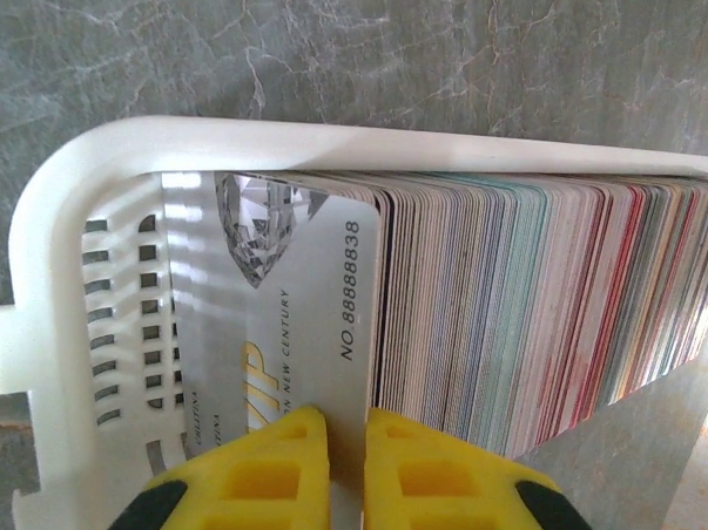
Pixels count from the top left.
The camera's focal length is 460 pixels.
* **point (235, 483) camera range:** 70 millimetres
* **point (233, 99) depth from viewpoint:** 114 millimetres
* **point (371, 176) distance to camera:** 96 millimetres
